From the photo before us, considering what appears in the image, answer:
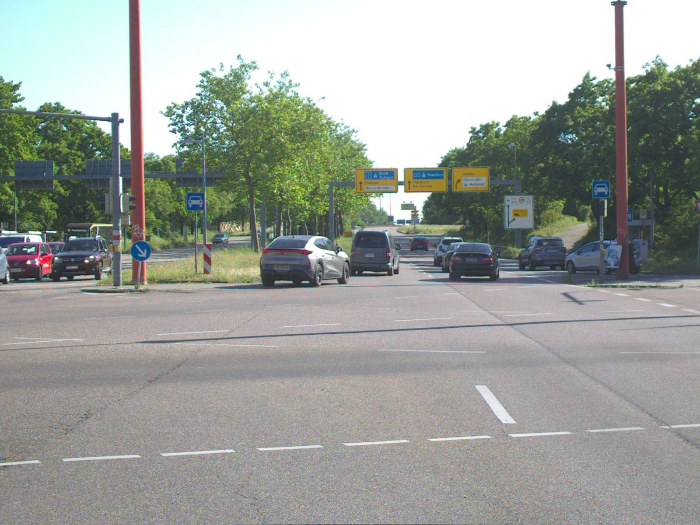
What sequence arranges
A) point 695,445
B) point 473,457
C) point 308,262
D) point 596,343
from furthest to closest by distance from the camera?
1. point 308,262
2. point 596,343
3. point 695,445
4. point 473,457

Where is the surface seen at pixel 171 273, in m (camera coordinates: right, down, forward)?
(-5.90, 0.35, 49.61)

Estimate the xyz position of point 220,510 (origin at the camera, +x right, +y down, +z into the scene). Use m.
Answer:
(-0.75, 1.43, 8.71)

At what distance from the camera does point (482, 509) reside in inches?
345

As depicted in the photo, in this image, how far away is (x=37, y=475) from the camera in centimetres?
988

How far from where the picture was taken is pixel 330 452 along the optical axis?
10938mm

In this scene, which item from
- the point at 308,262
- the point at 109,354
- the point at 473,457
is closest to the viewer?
the point at 473,457

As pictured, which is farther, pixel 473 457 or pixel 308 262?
pixel 308 262

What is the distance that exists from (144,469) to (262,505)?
1684 mm

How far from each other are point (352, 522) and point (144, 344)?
1320cm

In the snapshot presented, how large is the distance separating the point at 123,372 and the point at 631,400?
5.83m

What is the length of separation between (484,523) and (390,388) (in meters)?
7.12

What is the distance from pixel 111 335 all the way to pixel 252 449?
12.2 meters

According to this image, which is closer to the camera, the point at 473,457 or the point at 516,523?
the point at 516,523

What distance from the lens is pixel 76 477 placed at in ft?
32.2

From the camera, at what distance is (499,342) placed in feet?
70.4

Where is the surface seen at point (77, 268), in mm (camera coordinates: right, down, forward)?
(-9960, 215, 54807)

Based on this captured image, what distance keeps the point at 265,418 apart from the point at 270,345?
8.25m

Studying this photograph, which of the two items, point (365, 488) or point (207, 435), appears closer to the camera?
point (365, 488)

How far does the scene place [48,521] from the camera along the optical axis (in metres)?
8.25

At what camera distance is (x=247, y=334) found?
23348mm

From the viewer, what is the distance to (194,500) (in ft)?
29.6

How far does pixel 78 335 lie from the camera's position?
2330cm
